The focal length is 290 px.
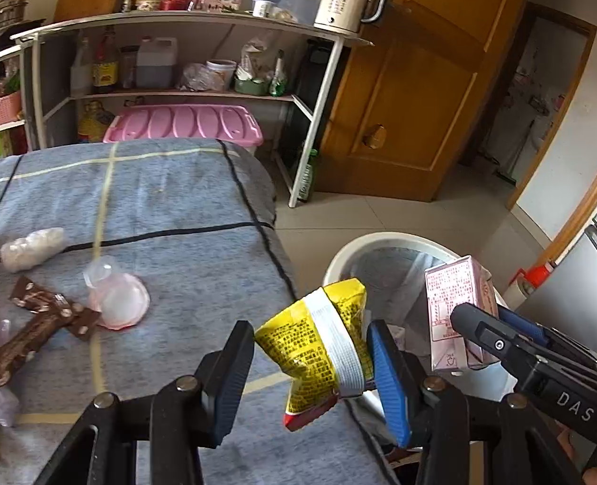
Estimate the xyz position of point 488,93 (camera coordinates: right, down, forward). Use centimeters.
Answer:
(99.2, -80.1, 114.7)

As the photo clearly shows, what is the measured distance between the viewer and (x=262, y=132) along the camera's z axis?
134.7 cm

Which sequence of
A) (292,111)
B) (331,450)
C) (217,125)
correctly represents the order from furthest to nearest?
(292,111), (217,125), (331,450)

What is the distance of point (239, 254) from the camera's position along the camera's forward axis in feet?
0.821

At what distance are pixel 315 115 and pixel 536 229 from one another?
2.111m

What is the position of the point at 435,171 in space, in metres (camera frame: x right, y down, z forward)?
(0.737, -0.390, 1.425)

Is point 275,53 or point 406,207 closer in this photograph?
point 275,53

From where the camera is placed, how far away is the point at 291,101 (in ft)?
3.730

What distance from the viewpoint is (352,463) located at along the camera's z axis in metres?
0.142

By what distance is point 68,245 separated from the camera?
0.684ft

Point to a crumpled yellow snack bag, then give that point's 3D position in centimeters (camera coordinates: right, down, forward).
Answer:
[318,349], at (0.7, 3.9, 10.2)

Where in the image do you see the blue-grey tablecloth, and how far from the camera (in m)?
[180, 196], 0.297 m

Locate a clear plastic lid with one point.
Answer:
(120,300)

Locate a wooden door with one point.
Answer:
[422,83]

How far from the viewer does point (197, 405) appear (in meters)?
0.069

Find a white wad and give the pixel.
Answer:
(31, 249)

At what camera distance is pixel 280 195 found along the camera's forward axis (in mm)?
1252

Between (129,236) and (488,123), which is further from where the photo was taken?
(488,123)

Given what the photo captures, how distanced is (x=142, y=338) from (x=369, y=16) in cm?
99.7

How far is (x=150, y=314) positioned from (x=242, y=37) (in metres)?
1.267

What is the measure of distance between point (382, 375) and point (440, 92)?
54.90 inches

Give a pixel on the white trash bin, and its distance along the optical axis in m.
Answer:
(360,253), 0.309 m

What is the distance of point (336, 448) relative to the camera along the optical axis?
148mm
